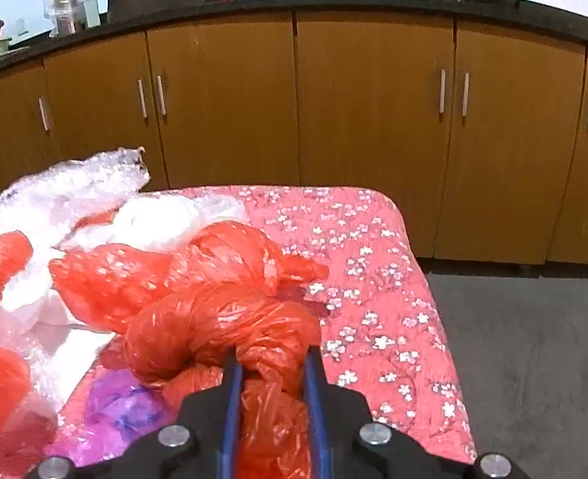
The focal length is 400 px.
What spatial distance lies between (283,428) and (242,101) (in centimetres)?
93.6

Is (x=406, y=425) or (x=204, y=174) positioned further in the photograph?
(x=204, y=174)

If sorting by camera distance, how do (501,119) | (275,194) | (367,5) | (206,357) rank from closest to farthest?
(206,357) < (275,194) < (367,5) < (501,119)

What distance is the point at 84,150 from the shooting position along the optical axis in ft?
3.459

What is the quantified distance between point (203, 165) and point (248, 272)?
895mm

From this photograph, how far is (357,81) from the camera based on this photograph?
0.879 m

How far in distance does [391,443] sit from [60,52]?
122.4cm

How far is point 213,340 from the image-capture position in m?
0.117

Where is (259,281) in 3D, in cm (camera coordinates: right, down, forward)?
(-1.7, 2.1, 19.8)

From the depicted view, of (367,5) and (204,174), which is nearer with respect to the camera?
(367,5)

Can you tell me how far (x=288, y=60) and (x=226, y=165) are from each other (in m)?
0.324

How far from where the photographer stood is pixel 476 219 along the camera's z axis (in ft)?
3.316

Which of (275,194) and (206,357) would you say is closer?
(206,357)

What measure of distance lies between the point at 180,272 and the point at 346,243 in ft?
0.621

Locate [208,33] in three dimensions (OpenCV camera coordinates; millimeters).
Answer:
(-201, -502, 856)

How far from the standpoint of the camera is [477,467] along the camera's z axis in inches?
2.52

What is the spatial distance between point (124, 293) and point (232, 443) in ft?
0.425

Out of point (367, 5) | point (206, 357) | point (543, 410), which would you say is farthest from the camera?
point (367, 5)

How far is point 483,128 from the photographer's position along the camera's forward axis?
0.882 m

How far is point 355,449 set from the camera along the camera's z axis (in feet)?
0.237

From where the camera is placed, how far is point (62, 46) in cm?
89.2

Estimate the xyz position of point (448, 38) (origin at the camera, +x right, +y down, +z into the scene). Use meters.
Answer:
(0.363, -0.470, 0.789)

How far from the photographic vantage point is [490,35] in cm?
76.5
